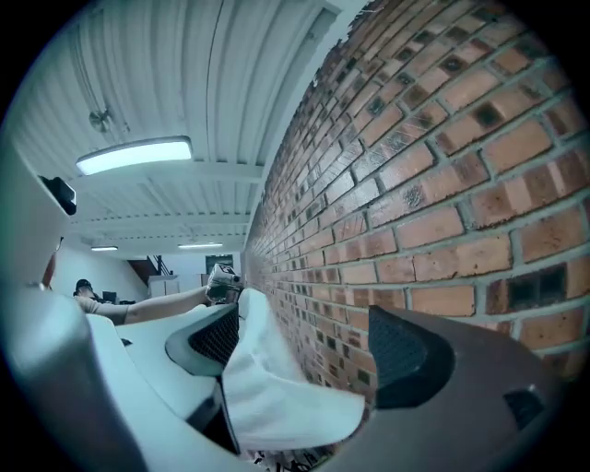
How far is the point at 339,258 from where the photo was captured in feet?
1.267

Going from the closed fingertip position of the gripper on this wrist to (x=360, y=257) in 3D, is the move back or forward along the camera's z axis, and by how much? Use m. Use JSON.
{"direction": "forward", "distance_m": 0.209}

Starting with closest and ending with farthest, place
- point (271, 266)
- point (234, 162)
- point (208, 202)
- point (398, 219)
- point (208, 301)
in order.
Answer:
1. point (398, 219)
2. point (208, 301)
3. point (271, 266)
4. point (234, 162)
5. point (208, 202)

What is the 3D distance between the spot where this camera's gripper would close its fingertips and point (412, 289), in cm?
23.7

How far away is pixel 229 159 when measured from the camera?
1.400 meters

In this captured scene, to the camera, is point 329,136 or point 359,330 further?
point 329,136

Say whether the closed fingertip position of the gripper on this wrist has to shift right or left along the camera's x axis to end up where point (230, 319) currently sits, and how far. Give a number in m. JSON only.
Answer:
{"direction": "left", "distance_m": 0.032}

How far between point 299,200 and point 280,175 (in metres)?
0.345

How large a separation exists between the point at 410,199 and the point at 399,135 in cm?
13.3

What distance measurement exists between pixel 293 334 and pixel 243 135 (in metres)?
1.712

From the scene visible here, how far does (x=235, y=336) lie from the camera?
74mm

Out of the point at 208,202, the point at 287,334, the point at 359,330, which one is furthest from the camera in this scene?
the point at 208,202

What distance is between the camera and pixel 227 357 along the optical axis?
0.203 ft

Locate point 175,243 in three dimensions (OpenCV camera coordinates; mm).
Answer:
(-3588, 198, 3333)

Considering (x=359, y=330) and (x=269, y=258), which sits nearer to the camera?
(x=359, y=330)

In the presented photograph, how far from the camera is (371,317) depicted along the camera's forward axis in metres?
0.074

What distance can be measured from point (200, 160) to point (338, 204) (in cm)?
173.0

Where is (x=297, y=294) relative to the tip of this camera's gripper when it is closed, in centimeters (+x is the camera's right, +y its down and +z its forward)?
(0.6, 23.4, 56.0)

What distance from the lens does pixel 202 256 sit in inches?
190.54

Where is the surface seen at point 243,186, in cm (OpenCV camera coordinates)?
(-82.1, -77.2, 198.5)

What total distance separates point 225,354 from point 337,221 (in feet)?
1.259

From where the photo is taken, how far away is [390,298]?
24.0cm

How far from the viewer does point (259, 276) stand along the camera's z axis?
1699mm

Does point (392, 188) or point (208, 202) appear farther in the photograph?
point (208, 202)

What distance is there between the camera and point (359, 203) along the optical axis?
31.5 centimetres

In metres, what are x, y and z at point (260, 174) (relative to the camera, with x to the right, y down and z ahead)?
(-0.456, -0.769, 1.599)

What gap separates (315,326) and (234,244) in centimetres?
418.5
